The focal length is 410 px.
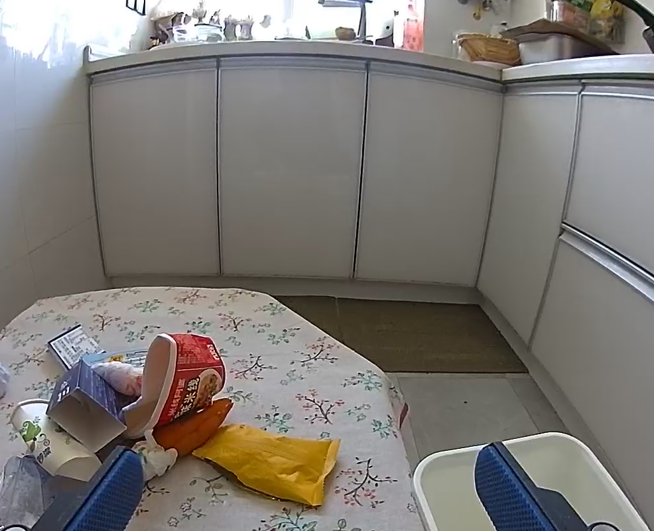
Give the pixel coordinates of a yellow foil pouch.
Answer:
(274, 462)

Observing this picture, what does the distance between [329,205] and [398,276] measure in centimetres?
30.5

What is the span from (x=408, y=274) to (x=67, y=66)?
118.2 centimetres

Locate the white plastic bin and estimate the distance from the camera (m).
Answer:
(450,482), 0.362 m

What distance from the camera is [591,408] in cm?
62.4

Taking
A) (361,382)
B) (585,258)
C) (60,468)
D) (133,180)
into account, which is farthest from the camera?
(133,180)

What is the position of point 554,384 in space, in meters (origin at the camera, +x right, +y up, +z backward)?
(0.531, -0.252, -0.814)

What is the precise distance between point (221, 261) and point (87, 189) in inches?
18.82

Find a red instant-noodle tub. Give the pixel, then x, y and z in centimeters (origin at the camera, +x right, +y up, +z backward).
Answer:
(188, 378), at (-11.9, -9.5, -32.8)

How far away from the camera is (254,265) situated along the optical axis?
121.7 centimetres

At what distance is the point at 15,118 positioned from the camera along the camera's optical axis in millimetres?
687

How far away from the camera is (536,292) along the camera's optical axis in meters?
0.892

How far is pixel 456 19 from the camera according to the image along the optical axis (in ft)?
4.762

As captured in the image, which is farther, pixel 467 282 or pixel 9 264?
pixel 467 282

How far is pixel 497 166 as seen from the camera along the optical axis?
112.6cm

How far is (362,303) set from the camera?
1266 millimetres

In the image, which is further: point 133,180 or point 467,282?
point 467,282

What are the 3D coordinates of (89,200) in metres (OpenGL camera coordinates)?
(-0.705, 0.223, -1.080)

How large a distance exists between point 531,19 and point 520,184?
2.943 feet

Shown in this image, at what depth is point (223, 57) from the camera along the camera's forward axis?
1001 mm
